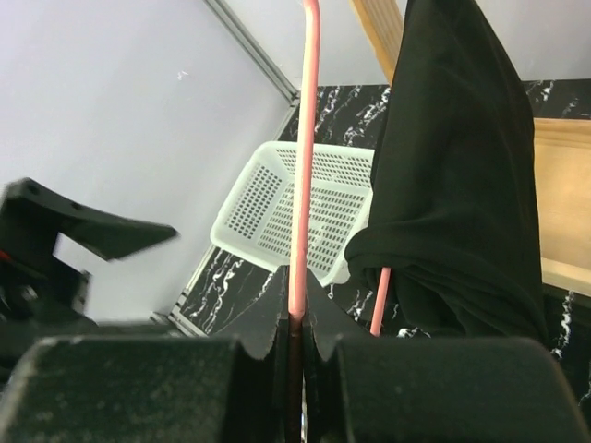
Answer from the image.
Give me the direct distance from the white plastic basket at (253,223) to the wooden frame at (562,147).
60.3 centimeters

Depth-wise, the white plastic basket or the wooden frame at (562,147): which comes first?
The wooden frame

